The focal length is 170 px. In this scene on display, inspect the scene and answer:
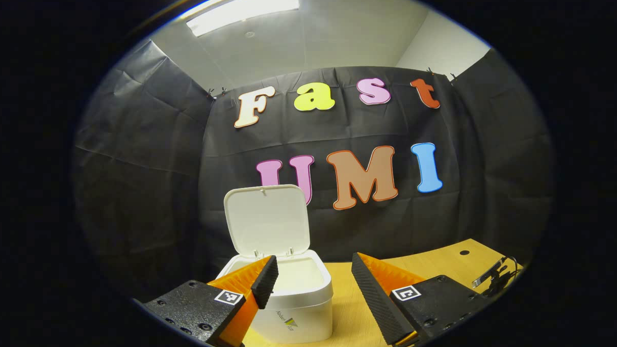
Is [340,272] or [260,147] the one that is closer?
[340,272]

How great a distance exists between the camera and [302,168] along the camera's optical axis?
0.763m

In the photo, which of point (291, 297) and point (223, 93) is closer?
point (291, 297)

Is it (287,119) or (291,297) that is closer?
(291,297)

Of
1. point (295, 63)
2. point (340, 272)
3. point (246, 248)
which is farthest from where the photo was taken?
point (295, 63)

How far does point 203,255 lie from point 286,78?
1.346m

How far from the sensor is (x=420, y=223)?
0.628m

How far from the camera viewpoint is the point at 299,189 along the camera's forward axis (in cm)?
35.3

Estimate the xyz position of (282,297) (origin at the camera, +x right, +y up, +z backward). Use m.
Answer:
(-0.038, -0.195, -0.158)

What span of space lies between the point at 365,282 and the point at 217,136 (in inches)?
41.58

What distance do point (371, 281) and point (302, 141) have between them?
0.758 metres

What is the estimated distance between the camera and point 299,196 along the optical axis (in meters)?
0.353

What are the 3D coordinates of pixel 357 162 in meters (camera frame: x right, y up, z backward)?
(0.223, 0.059, -0.715)

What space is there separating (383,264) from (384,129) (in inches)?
30.09

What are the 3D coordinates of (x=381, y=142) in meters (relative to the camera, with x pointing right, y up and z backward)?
(0.349, 0.170, -0.711)

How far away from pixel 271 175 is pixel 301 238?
506mm

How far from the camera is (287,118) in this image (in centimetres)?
82.2

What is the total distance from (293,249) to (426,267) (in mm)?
556

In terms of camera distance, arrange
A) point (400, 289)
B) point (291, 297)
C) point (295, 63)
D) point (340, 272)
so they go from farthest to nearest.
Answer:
point (295, 63) → point (340, 272) → point (291, 297) → point (400, 289)

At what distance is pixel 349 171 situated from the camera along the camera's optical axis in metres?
0.719

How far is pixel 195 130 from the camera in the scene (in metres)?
0.774

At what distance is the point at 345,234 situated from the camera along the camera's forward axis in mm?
719

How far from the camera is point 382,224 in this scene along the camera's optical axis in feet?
2.247
